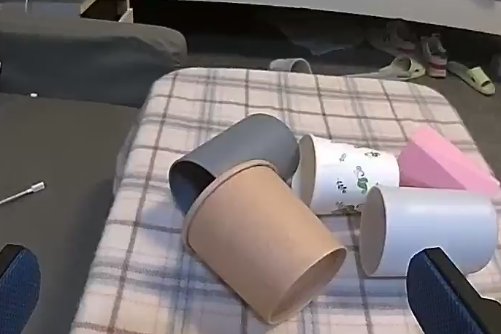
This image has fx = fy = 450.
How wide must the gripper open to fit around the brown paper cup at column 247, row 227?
about 7.4 centimetres

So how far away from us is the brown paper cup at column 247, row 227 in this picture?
about 28.2 centimetres

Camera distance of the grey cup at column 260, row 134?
about 37.7 centimetres

